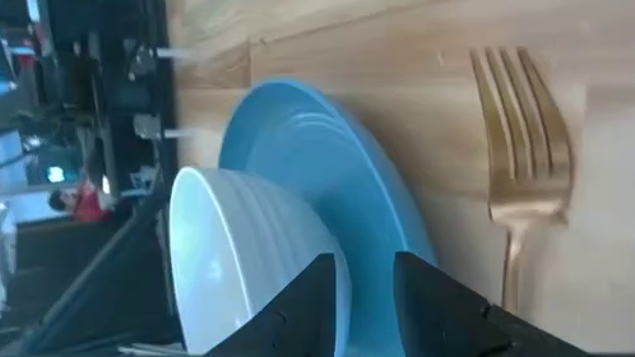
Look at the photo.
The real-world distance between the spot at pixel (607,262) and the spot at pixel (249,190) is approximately 14.3 cm.
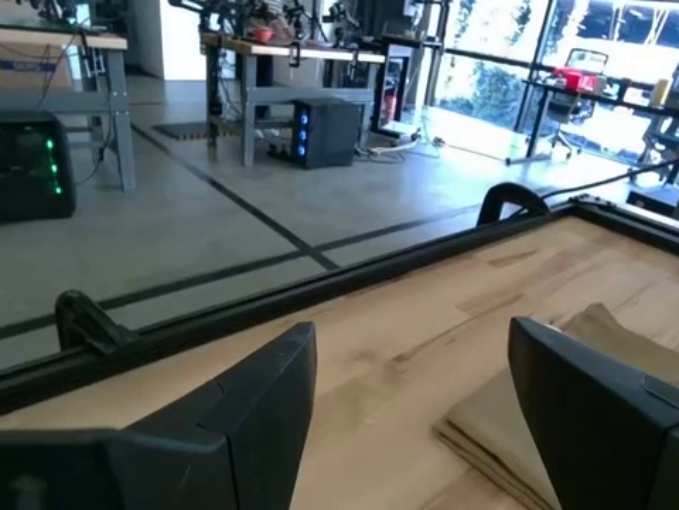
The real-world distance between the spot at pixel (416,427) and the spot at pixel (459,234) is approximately 32.5 cm.
